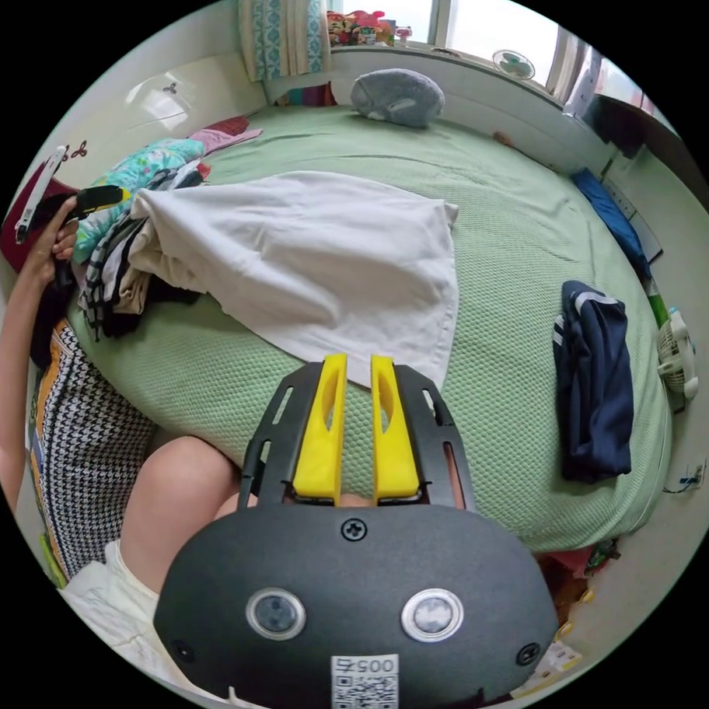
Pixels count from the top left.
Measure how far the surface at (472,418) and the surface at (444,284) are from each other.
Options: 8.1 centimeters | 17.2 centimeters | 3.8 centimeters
17.2 centimeters
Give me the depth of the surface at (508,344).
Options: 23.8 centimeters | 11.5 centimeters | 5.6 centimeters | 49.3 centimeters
23.8 centimeters
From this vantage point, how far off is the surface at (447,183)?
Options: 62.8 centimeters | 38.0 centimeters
38.0 centimeters
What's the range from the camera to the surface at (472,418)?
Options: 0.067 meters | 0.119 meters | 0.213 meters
0.213 meters
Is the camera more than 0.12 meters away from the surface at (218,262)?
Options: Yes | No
Yes
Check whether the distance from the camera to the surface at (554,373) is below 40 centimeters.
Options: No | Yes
Yes
